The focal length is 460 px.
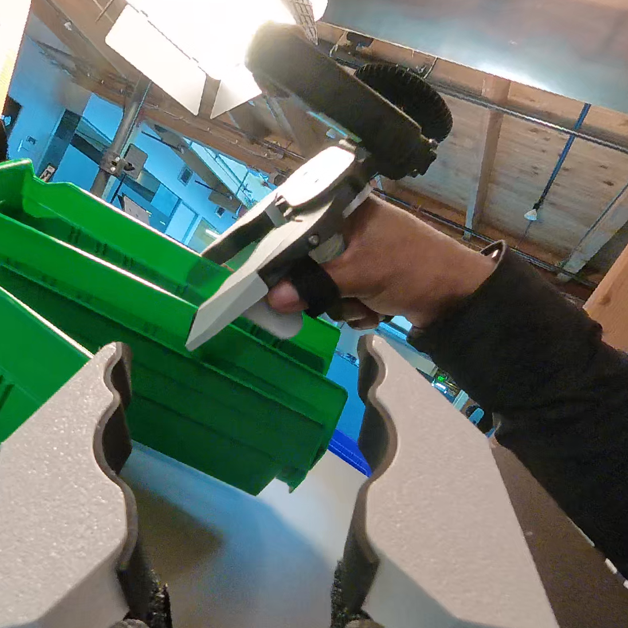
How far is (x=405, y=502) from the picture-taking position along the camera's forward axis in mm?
78

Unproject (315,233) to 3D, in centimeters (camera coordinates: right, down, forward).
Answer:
(-0.2, -4.2, 28.0)

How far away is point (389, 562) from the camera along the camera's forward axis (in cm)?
6.6

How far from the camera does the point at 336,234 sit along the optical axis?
311mm

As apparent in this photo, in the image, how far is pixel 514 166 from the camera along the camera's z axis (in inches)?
202.48

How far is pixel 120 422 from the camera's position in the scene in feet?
0.310

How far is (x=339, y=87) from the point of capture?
28.5cm

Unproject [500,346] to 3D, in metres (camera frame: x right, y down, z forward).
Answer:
(0.120, 0.027, 0.328)

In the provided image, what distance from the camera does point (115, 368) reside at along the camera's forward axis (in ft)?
0.363

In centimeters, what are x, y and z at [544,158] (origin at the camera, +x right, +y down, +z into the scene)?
(199.3, -129.9, 479.5)

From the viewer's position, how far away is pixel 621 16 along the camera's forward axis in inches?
88.71

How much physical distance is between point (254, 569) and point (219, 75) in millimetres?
836

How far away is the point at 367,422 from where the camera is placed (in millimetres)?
106
